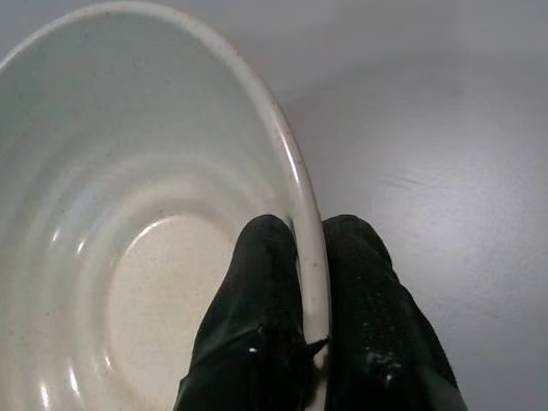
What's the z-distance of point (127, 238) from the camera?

The depth is 15.3 centimetres.

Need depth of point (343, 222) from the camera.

Estimated at 8.0 centimetres.

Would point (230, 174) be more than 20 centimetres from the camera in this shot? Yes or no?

No

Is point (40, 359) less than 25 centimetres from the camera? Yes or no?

Yes

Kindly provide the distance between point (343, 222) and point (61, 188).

Around 11.9 centimetres.

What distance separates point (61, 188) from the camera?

It's roughly 15.6 centimetres from the lens.

